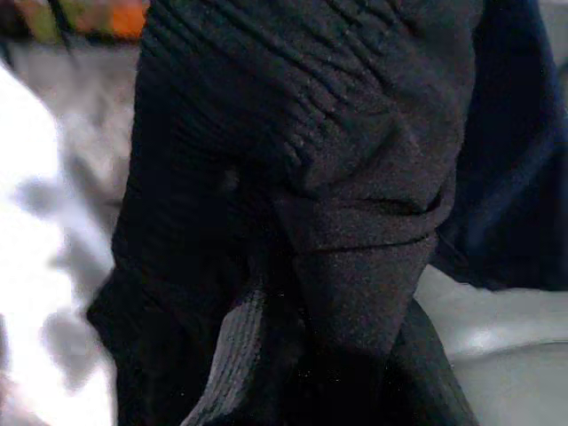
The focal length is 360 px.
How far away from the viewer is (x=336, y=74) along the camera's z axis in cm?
6.2

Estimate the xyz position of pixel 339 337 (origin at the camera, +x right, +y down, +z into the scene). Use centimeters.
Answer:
(0.9, 2.1, 5.9)

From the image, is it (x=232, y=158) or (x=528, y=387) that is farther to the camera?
(x=528, y=387)

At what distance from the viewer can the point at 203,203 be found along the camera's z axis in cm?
9.2

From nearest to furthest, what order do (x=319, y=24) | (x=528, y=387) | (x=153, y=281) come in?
1. (x=319, y=24)
2. (x=153, y=281)
3. (x=528, y=387)

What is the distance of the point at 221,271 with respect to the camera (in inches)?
4.01

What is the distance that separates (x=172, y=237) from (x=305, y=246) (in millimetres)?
51

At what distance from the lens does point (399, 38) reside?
0.207 ft

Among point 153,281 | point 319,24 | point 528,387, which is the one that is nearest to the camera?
point 319,24

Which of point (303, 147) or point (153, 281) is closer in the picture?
point (303, 147)

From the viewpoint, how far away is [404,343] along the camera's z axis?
0.058 metres

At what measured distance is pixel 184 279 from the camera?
0.106 meters

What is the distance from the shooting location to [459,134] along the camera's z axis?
0.067m

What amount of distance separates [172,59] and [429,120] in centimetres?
5.1

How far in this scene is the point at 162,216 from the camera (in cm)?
9.7

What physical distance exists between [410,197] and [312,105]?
24 mm

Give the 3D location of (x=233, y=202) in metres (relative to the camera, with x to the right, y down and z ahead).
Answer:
(-0.012, -0.002, 0.087)

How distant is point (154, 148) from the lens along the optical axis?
8.7 centimetres

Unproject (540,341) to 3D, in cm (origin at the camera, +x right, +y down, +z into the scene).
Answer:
(30.2, 15.3, 41.7)

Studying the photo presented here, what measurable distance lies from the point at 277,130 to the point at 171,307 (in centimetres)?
7.5
